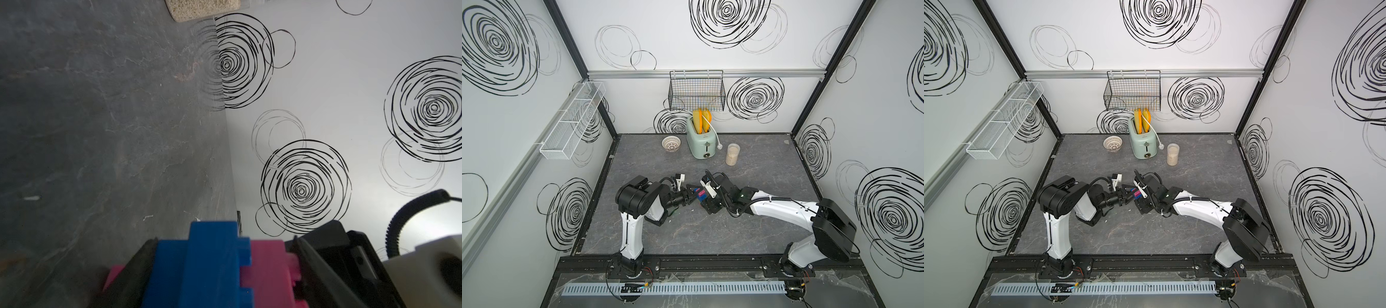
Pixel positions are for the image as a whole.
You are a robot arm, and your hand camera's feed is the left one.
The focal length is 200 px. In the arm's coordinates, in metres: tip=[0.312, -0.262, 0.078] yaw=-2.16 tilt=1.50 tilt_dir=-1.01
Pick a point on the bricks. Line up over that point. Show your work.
Bricks: at (212, 263)
Spot straight below the gripper: (88, 253)
Offset right in the picture ≈ -0.028 m, ignoring height (the point only appears right of the landing spot because of the viewpoint)
Offset up in the picture ≈ -0.010 m
Picture right, in the arm's axes = (cos(yaw), sin(yaw)) = (cos(-2.16), sin(-2.16)) = (-0.556, -0.831)
Picture up, in the arm's axes = (-sin(yaw), cos(yaw)) = (0.831, -0.556)
Move = offset right · picture right + offset up · picture up = -0.028 · (-0.556, -0.831) + (-0.010) · (0.831, -0.556) = (0.007, 0.029) m
Target = tip + move = (0.312, -0.262) + (0.007, 0.029) = (0.319, -0.233) m
Length of the move = √(0.007² + 0.029²) = 0.030 m
Lined up to begin with (within 0.02 m)? 0.030 ≥ 0.02, so no
